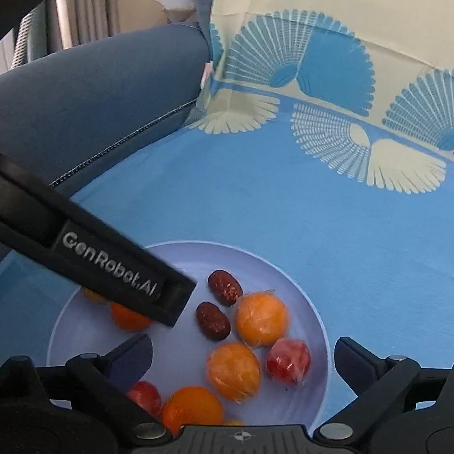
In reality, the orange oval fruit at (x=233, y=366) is 3.3 centimetres wide.
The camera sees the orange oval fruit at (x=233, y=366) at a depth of 18.2 centimetres.
